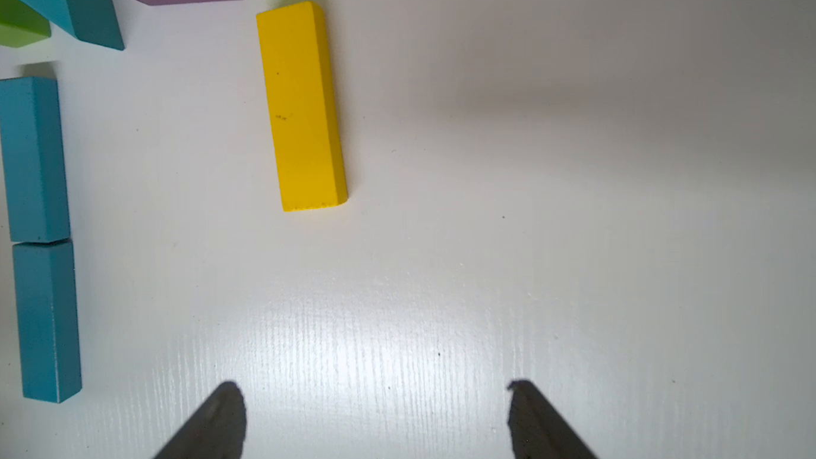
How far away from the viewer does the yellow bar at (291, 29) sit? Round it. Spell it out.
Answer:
seven inches
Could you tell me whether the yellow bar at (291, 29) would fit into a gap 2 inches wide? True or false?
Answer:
true
